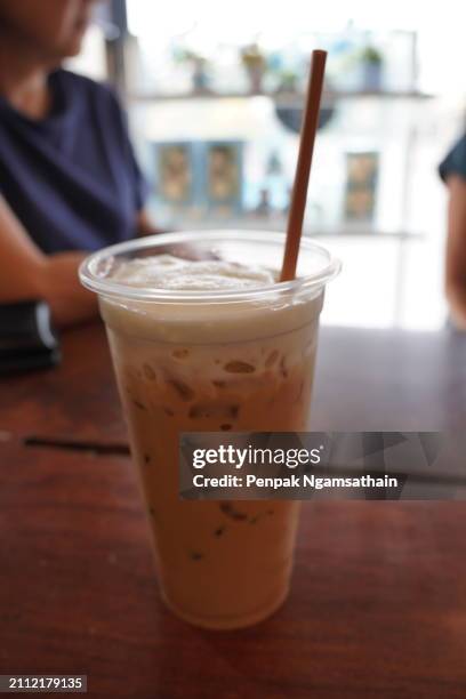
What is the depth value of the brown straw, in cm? 31.1
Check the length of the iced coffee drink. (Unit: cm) 15.1
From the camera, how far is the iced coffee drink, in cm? 31.6
